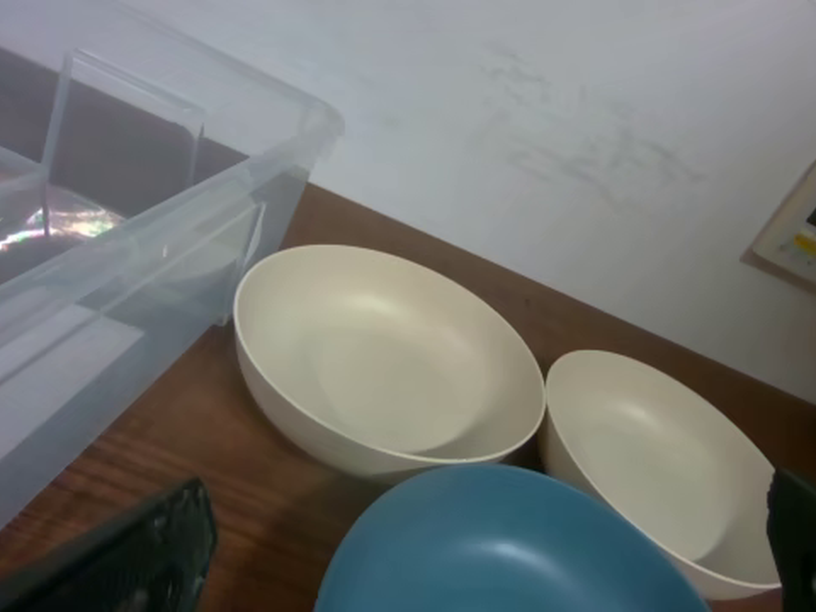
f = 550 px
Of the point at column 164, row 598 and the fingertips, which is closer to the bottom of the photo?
the point at column 164, row 598
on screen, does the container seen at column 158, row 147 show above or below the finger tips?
above
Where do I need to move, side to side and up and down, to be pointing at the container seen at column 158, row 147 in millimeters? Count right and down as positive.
[-229, -11]
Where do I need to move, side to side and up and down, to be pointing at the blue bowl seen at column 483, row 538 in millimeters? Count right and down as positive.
[3, 163]
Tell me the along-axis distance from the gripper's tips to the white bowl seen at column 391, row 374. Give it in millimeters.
269
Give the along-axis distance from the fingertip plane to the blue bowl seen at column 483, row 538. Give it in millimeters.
143
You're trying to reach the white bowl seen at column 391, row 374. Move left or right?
left
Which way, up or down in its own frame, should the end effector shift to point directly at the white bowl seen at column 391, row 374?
down
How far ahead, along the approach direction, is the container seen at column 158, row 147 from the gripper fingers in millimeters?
328
